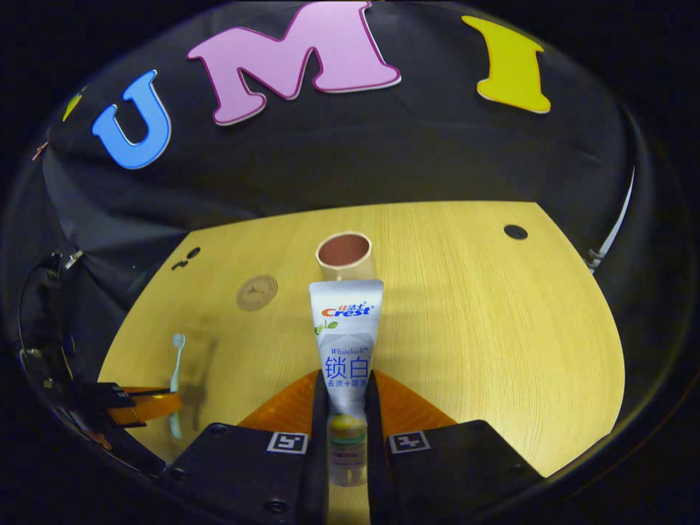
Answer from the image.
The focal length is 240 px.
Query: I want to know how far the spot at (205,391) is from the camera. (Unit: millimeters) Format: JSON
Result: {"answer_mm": 274}
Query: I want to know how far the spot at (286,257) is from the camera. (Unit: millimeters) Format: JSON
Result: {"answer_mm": 499}
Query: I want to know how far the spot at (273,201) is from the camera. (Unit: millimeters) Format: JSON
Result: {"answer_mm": 577}
